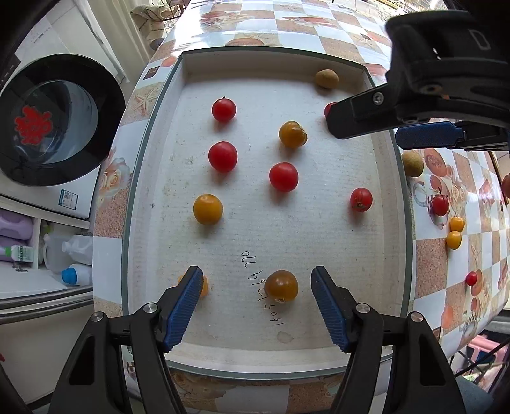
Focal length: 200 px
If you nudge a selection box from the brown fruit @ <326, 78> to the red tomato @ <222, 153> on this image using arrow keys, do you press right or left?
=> Left
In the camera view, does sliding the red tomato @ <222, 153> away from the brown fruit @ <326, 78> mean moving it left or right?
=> Left
